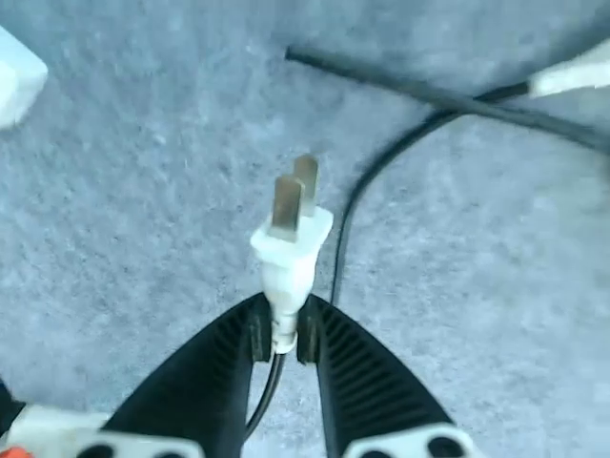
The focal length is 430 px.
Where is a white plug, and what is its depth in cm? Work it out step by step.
Pixel: (287, 242)
Edges: (251, 241), (315, 261)
Size in pixels = sqrt((315 - 251)^2 + (261 - 241)^2) = 67 px
True size ≈ 1.8 cm
Distance = focal length * true size / size in pixels = 430 * 1.8 / 67 = 11.6 cm
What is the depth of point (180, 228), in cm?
19.0
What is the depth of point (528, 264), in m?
0.189
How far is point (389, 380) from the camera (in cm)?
9.5
